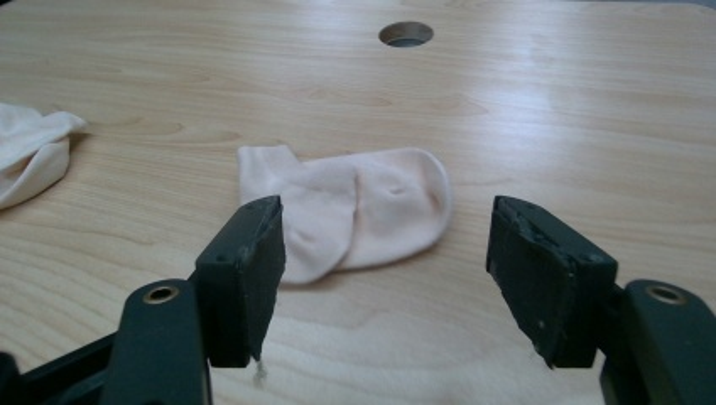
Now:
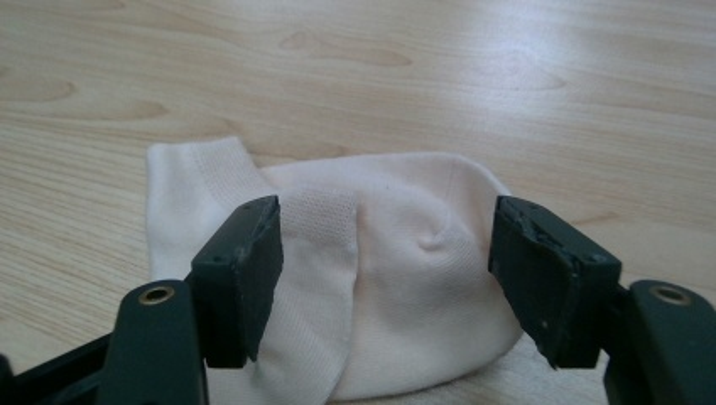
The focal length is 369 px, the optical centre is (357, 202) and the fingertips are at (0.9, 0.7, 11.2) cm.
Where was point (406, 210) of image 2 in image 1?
[383, 174]
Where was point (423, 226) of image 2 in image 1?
[393, 182]
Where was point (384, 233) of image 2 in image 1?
[370, 185]
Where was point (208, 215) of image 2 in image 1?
[272, 182]
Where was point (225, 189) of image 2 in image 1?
[280, 170]
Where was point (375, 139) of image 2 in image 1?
[369, 145]
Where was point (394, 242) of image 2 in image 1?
[375, 189]
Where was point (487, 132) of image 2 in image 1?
[437, 139]
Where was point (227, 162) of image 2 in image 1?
[281, 157]
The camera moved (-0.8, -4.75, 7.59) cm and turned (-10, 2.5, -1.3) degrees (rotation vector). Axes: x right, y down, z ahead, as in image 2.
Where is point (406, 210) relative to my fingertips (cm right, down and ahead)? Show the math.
In image 1: (383, 174)
Lens distortion: small
Without the rotation = (383, 174) rotated by (10, -2.5, 1.3) degrees = (369, 108)
Shift in y = 108 - 210 = -102 px
Pixels from centre = 108 - 202 = -94 px
Depth = (focal length * move down - pixels from centre * move ahead) / shift = (369 * (-4.75) - (-94) * 7.59) / (-102) = (-1752.75 - (-713.46)) / (-102) = -1039.29 / (-102) = 10.2 cm
Right of the camera = (x - centre x) * depth / focal length = (406 - 357) * 10.2 / 369 = 1.4 cm
Down from the camera = (y - centre y) * depth / focal length = (210 - 202) * 10.2 / 369 = 0.2 cm
Offset = (right, down, depth) - fingertips = (1.4, 0.2, 10.2) - (0.9, 0.7, 11.2) = (0.5, -0.5, -1.0) cm
Between the fingers? yes
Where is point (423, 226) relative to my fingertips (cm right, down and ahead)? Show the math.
In image 1: (393, 182)
Lens distortion: small
Without the rotation = (393, 182) rotated by (10, -2.5, 1.3) degrees = (379, 117)
Shift in y = 117 - 226 = -109 px
Pixels from centre = 117 - 202 = -85 px
Depth = (focal length * move down - pixels from centre * move ahead) / shift = (369 * (-4.75) - (-85) * 7.59) / (-109) = (-1752.75 - (-645.15)) / (-109) = -1107.6 / (-109) = 10.2 cm
Right of the camera = (x - centre x) * depth / focal length = (423 - 357) * 10.2 / 369 = 1.8 cm
Down from the camera = (y - centre y) * depth / focal length = (226 - 202) * 10.2 / 369 = 0.7 cm
Offset = (right, down, depth) - fingertips = (1.8, 0.7, 10.2) - (0.9, 0.7, 11.2) = (0.9, 0.0, -1.0) cm
Between the fingers? yes
